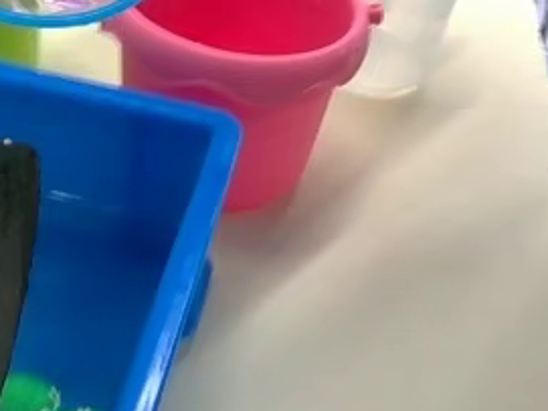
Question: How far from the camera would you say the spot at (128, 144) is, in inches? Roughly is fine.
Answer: 11in

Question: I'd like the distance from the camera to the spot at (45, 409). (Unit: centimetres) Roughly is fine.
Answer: 25cm

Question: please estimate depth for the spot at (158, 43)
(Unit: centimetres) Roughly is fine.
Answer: 28cm

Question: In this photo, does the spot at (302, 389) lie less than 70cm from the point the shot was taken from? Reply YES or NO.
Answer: YES

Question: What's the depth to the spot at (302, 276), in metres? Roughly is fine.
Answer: 0.34m

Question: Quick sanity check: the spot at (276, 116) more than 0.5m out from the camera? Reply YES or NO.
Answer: NO

